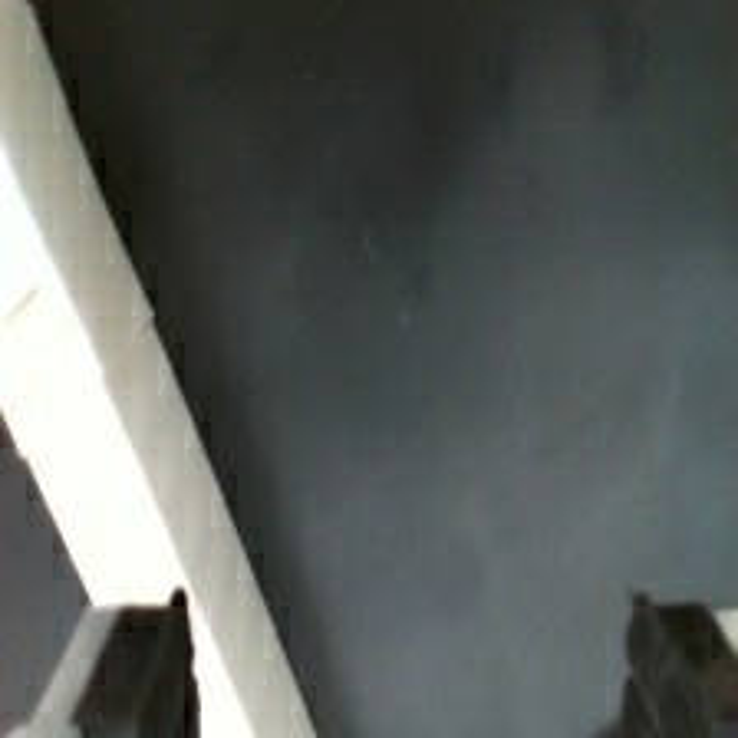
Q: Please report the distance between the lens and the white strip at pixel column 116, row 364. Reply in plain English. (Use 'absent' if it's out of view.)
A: The camera is 121mm from the white strip at pixel column 116, row 364.
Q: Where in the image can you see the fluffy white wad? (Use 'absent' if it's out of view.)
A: absent
